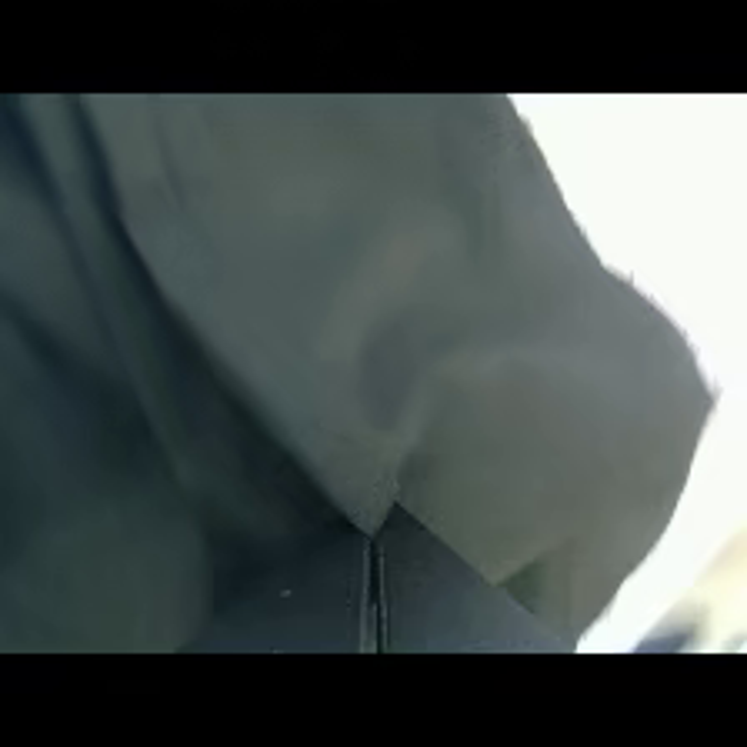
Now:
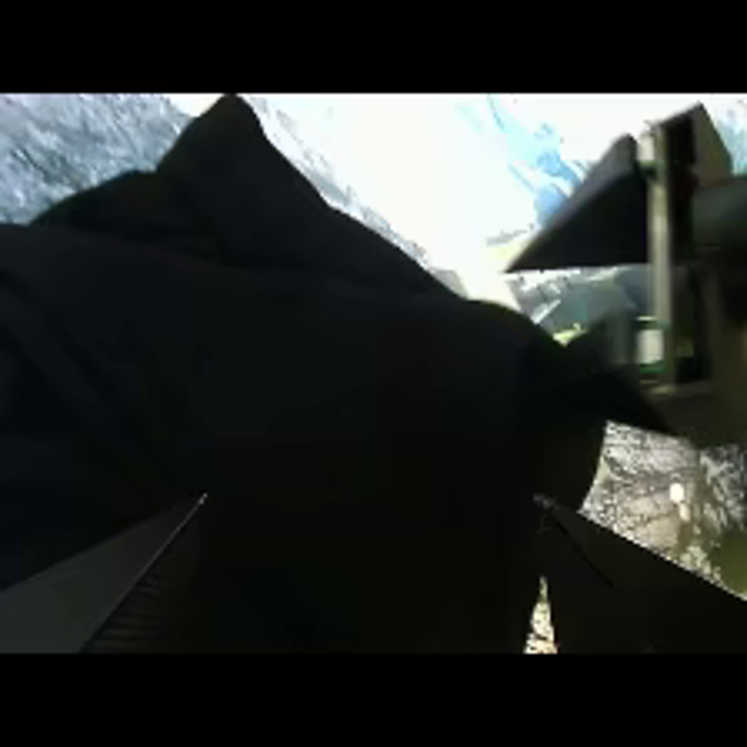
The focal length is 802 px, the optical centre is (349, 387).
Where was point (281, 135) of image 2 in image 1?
out of view
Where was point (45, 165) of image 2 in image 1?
out of view
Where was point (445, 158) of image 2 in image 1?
out of view
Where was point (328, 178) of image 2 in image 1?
out of view
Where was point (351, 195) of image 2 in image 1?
out of view
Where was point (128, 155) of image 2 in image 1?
out of view
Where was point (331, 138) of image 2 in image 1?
out of view
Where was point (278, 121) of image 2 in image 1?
out of view
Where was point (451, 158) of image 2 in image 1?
out of view
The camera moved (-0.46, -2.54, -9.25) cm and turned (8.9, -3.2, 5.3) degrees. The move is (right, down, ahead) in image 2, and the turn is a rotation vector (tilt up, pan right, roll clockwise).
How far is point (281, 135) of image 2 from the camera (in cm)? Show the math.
In image 1: out of view, so can't triangulate
Estimated depth ≈ 39.2 cm
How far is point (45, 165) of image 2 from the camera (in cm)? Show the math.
In image 1: out of view, so can't triangulate
Estimated depth ≈ 33.3 cm
